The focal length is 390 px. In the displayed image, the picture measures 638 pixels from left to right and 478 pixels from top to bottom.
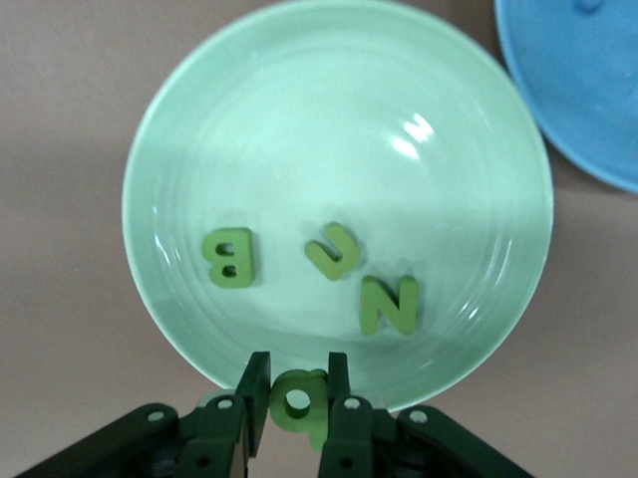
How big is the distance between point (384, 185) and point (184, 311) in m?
0.12

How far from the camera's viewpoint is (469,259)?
0.20m

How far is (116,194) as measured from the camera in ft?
0.66

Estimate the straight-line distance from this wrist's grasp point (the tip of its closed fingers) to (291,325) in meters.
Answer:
0.05

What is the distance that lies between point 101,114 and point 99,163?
0.081 feet

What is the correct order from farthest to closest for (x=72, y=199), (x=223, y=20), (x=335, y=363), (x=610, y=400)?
(x=610, y=400) > (x=72, y=199) > (x=223, y=20) > (x=335, y=363)

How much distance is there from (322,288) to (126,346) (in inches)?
4.72

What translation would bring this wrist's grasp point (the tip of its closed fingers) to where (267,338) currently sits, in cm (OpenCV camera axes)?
(-2.0, -1.0, 5.0)

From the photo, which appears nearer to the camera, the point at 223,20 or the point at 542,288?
the point at 223,20

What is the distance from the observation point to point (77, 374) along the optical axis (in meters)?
0.23

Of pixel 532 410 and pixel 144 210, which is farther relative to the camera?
pixel 532 410

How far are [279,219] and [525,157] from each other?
0.393 ft

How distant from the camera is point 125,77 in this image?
187 millimetres

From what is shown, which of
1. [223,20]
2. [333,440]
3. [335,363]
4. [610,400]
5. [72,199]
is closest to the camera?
[333,440]

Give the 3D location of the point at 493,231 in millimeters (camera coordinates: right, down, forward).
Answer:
(88, -6, 197)

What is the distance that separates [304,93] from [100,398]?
21.3 centimetres

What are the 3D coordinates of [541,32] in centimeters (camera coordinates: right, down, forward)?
(10.1, -9.7, 17.6)

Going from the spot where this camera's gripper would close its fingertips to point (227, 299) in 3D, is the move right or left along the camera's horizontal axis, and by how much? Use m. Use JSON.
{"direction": "left", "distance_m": 0.041}

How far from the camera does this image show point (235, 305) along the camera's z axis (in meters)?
0.21

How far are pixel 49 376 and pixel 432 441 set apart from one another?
23.1 cm

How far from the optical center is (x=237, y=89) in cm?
17.9

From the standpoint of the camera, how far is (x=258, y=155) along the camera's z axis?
7.55 inches

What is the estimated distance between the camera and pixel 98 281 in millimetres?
213

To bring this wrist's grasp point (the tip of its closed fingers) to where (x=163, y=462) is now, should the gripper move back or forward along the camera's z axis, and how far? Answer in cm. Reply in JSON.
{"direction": "back", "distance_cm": 5.8}

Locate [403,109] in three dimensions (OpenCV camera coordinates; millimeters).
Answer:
(39, -65, 185)

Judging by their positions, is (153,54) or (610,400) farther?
(610,400)

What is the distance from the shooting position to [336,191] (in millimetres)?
196
